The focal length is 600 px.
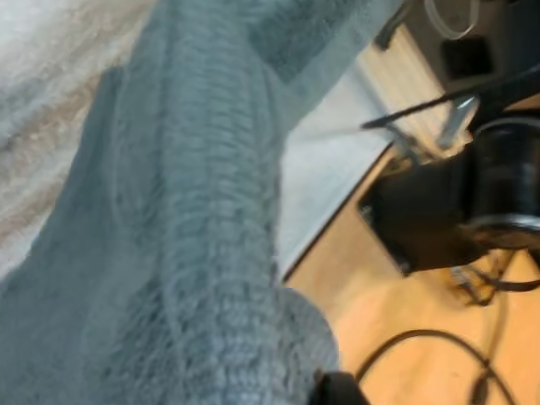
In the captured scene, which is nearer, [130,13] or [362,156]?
[130,13]

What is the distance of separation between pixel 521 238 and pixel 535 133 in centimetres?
7.3

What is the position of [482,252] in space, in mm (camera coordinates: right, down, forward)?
(166, 39, 469)

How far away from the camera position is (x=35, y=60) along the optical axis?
1.255ft

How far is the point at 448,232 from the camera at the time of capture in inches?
18.70

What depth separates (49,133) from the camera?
382 mm

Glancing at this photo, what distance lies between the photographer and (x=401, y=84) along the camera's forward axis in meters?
0.565

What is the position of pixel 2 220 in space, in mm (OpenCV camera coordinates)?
(-158, 11, 359)

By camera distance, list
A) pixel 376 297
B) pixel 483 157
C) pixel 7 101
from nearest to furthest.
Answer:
1. pixel 7 101
2. pixel 483 157
3. pixel 376 297

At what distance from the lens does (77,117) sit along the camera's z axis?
0.394 m

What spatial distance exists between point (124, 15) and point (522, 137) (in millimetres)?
285

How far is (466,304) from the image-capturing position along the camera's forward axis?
608 millimetres

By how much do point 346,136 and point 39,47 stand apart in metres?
0.267

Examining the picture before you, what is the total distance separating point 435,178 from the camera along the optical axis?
1.567ft

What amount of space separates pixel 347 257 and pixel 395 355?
102mm

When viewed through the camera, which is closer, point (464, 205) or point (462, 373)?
point (464, 205)

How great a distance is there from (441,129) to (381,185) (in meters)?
0.111

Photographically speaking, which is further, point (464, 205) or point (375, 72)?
point (375, 72)

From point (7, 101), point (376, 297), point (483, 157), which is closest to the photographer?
point (7, 101)

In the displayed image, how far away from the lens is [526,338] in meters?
0.660

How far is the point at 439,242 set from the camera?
1.626 ft

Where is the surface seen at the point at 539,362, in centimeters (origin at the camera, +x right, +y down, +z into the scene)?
(30.0, 17.8, 66.7)

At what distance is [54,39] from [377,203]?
29.2cm
